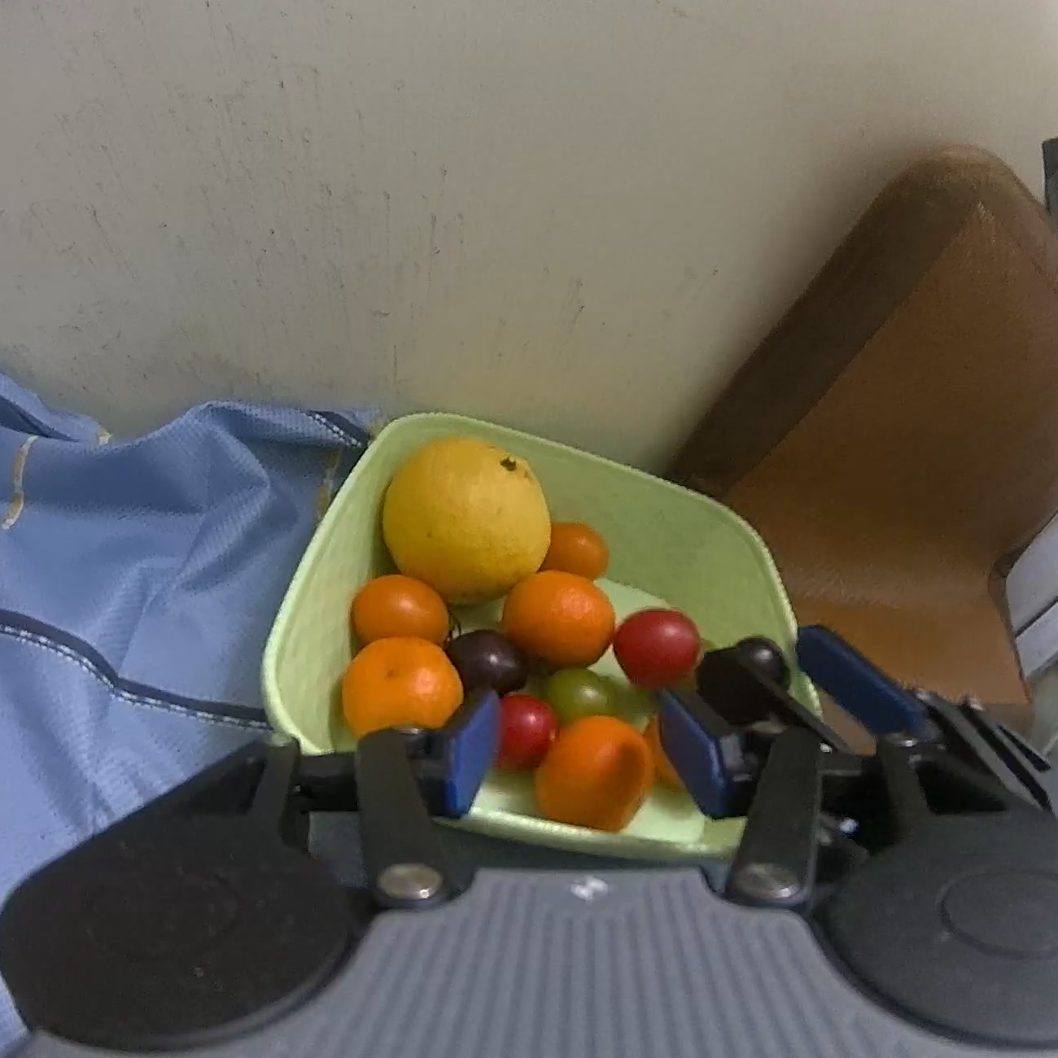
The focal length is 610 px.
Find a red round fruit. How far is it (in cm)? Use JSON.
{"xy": [657, 644], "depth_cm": 20.7}
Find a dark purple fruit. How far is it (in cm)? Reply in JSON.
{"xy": [485, 659], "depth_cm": 19.3}
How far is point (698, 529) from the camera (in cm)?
27.1
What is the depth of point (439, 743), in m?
0.10
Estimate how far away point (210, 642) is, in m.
0.18
